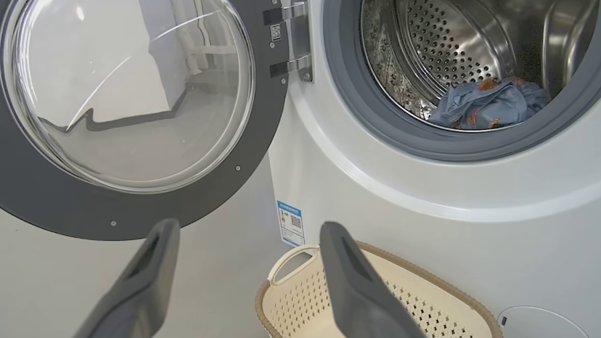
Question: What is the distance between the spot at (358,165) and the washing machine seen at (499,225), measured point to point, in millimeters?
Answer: The distance is about 194 millimeters.

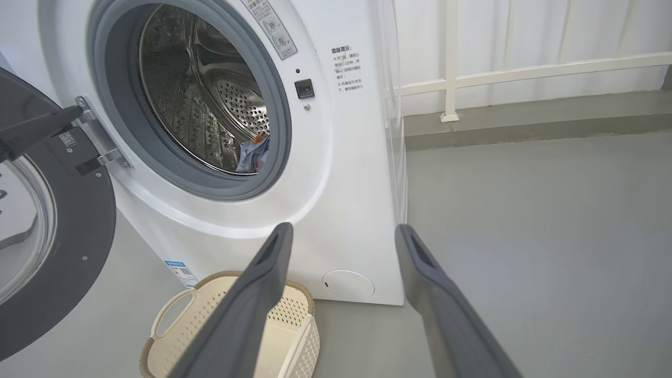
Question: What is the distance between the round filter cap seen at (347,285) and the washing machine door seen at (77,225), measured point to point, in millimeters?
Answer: The distance is about 461 millimeters.

